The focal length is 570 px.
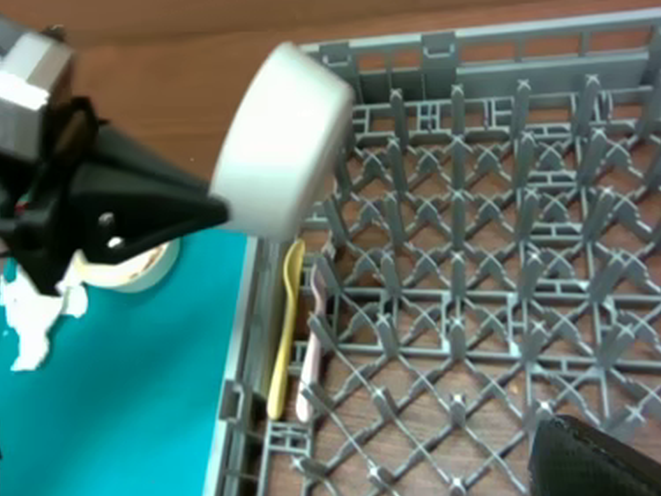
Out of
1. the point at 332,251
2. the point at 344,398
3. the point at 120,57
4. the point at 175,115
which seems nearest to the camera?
the point at 344,398

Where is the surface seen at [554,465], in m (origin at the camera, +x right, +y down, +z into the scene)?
(0.034, 0.034, 0.094)

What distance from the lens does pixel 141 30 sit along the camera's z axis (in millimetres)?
751

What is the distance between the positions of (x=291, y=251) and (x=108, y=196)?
0.259 meters

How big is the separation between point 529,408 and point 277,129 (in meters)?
0.300

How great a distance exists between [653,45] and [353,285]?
325 millimetres

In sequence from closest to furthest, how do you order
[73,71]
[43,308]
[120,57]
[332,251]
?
[73,71] → [332,251] → [43,308] → [120,57]

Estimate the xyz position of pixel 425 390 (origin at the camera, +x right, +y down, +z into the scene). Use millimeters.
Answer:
(76, 116, 482)

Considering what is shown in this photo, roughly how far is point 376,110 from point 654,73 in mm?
246

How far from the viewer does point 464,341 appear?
1.545 feet

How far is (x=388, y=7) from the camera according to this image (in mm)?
675

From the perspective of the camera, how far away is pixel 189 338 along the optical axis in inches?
21.46

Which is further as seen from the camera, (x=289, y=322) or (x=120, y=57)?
(x=120, y=57)

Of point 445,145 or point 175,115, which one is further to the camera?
point 175,115

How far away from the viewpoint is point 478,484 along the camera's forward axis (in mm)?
443

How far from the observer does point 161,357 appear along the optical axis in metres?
0.541

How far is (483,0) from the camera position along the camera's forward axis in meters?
0.653

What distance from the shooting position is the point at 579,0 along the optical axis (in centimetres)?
63.6

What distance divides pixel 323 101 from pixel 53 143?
0.135 meters

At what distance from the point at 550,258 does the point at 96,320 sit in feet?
1.429

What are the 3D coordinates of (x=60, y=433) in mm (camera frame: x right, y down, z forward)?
(-260, 179, 527)

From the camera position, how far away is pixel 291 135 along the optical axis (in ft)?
0.933
